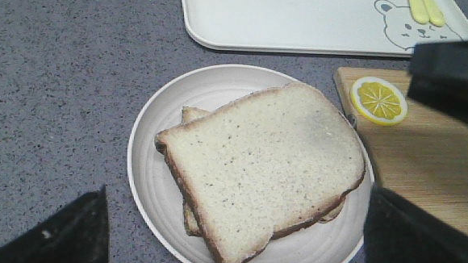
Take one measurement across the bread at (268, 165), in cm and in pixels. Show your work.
Real size: about 10.4 cm
Edge pixels: (235, 101), (300, 227)
Apparent size = sqrt((300 - 235)^2 + (227 - 101)^2) = 142 px
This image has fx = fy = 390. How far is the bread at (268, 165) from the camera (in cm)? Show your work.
Distance = focal length * real size / apparent size = 390 * 10.4 / 142 = 28.6 cm
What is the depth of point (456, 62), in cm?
21.1
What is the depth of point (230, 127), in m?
0.29
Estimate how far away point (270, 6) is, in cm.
46.6
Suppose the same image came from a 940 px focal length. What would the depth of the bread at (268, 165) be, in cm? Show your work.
Distance = focal length * real size / apparent size = 940 * 10.4 / 142 = 68.8 cm
